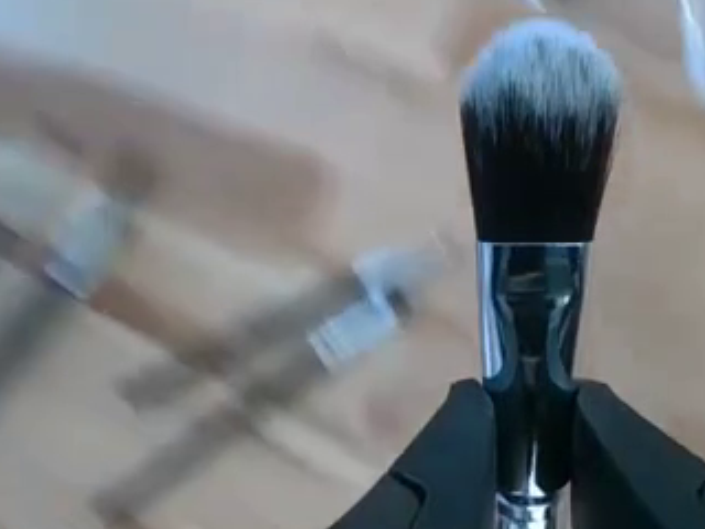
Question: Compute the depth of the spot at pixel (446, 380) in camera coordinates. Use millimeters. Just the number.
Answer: 224

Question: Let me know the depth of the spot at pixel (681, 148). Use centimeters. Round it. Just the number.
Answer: 20

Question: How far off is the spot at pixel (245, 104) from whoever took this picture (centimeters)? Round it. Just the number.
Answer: 29

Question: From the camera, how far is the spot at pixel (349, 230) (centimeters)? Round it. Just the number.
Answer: 25

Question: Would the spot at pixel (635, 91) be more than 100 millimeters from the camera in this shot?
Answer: Yes.

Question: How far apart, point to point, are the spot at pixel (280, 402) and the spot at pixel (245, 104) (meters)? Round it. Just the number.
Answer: 0.12

